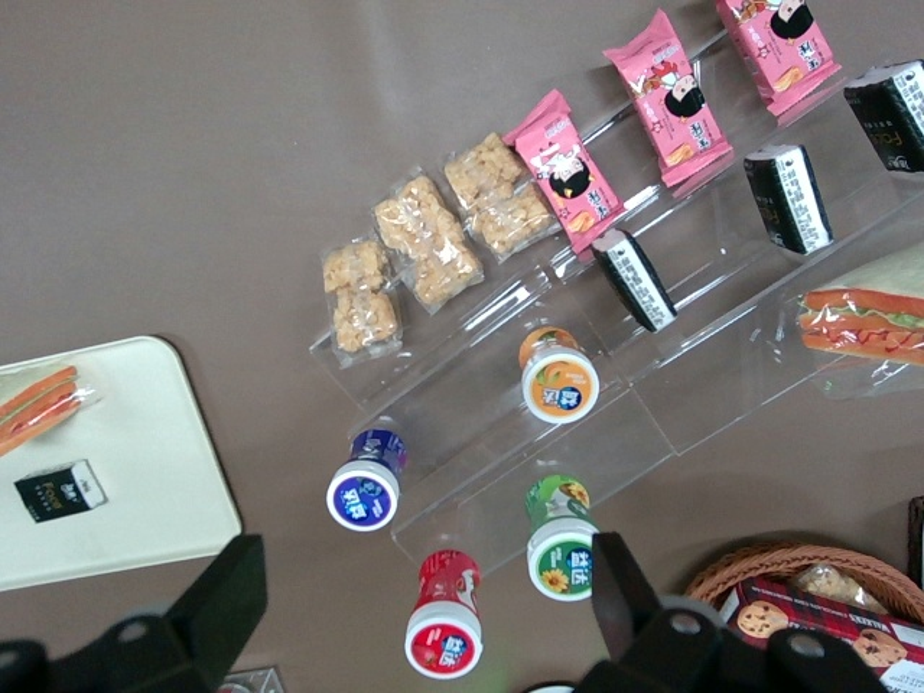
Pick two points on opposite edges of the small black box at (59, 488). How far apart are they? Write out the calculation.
Actual size ≈ 5.6 cm
Edge pixels: (54, 467), (67, 515)
Size in the image = √((67 - 54)² + (515 - 467)²) = 50 px
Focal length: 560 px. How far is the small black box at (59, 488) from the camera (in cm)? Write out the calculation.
Depth = focal length × actual size / size in the image = 560 × 5.6 / 50 = 62.7 cm
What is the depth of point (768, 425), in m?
0.578
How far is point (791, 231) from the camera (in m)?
0.394
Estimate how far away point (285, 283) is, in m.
0.560
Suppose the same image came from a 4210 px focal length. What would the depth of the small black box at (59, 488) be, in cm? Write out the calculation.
Depth = focal length × actual size / size in the image = 4210 × 5.6 / 50 = 471.5 cm
